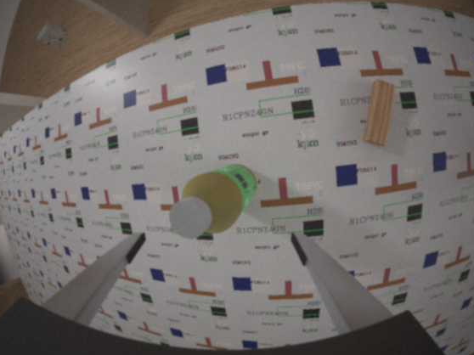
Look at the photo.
Must the end effector translate rightward to align with the block?
Yes
Relative to the claw's center line in the wrist camera, how far up or down is the block? Round it.
In the end effector frame, the vertical misalignment between the approach axis and the block is 4 in up.
So how far away from us is the bottle in this picture? Round it.
The camera sees the bottle at a depth of 7 in.
Lining up with point (x=362, y=116) — what's the left/right and up/down move for the gripper? Round it.
Depth aside, aligning with point (x=362, y=116) needs a move of 7 in right and 4 in up.
Point (x=259, y=211), relative to the gripper: left side or right side?
Relative to the end effector, point (x=259, y=211) falls on the right.
How far are the tips of the gripper jaws from point (x=119, y=165)? Round it.
The straight-line distance between the gripper tips and point (x=119, y=165) is 11 in.
how far till the fingertips are even with point (x=362, y=116)
Round it.
Counting only the direction the gripper points, point (x=362, y=116) is ahead of the jaw tips by 4 in.
